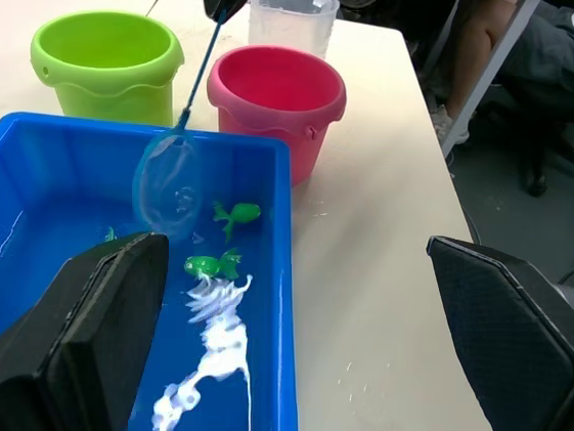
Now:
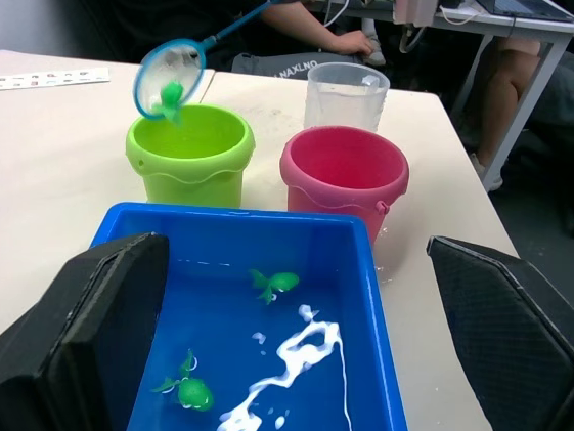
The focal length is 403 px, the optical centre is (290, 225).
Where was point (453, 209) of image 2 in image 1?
[400, 148]
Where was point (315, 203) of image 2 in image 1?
[241, 125]
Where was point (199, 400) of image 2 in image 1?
hidden
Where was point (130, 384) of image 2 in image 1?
on the gripper
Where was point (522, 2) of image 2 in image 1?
out of view
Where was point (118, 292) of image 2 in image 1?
on the gripper
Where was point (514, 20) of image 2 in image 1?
out of view
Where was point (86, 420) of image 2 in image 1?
on the gripper
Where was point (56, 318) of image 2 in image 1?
on the gripper
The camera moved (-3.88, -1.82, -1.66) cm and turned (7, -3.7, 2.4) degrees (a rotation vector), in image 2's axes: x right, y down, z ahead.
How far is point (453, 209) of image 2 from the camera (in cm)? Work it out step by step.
In image 1: (400, 148)
Lens distortion: small
Corrected for the turn = (400, 148) rotated by (-7, 3.7, -2.4) degrees = (424, 192)
Parallax in x = 424 - 453 = -29 px
Pixels from centre = 424 - 290 = 134 px
Depth = (focal length × move right - pixels from centre × move ahead) / parallax = (403 × (-3.88) - 134 × (-1.66)) / (-29) = (-1563.64 - (-222.44)) / (-29) = -1341.2 / (-29) = 46.2 cm
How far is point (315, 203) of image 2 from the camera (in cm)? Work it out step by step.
In image 1: (241, 125)
Lens distortion: small
Corrected for the turn = (241, 125) rotated by (-7, 3.7, -2.4) degrees = (265, 178)
Parallax in x = 265 - 315 = -50 px
Pixels from centre = 265 - 290 = -25 px
Depth = (focal length × move right - pixels from centre × move ahead) / parallax = (403 × (-3.88) - (-25) × (-1.66)) / (-50) = (-1563.64 - 41.5) / (-50) = -1605.14 / (-50) = 32.1 cm
